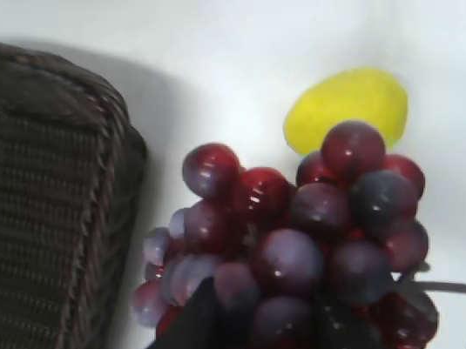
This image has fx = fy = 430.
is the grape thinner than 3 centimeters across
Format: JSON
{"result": true}
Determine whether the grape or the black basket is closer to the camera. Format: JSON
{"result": "grape"}
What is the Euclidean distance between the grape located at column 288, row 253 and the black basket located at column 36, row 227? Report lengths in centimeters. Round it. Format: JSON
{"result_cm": 35}
